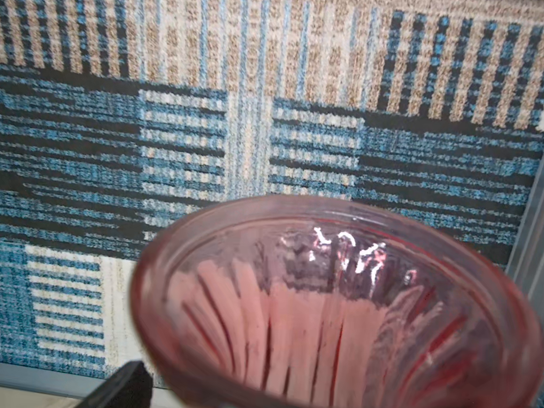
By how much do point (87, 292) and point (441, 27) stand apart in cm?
35.6

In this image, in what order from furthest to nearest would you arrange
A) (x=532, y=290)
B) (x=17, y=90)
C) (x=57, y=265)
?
(x=57, y=265) → (x=17, y=90) → (x=532, y=290)

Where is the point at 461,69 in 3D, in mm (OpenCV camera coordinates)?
(130, -86, 206)

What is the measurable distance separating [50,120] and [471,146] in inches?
12.82

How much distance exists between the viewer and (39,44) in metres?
0.257

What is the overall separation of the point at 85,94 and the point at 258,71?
137 millimetres

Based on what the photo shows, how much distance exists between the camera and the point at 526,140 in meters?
0.211

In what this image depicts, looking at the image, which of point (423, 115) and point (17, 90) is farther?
point (17, 90)

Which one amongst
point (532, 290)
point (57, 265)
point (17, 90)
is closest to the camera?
point (532, 290)

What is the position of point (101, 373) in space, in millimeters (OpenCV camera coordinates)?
(-167, 158, 340)

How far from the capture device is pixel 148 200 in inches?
11.04

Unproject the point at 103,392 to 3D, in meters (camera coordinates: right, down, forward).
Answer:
(-0.040, 0.043, 0.083)

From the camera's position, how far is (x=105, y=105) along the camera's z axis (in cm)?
26.3

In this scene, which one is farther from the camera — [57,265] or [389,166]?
[57,265]

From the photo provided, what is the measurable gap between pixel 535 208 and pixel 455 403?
22.3 cm

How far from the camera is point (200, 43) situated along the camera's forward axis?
235 mm

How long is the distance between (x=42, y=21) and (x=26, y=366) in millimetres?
304

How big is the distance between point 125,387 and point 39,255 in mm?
283

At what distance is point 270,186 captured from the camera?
0.258m

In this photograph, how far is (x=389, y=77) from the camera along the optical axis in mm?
217

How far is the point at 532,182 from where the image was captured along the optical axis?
0.218m

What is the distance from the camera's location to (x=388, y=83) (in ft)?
0.715

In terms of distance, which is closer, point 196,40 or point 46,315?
point 196,40
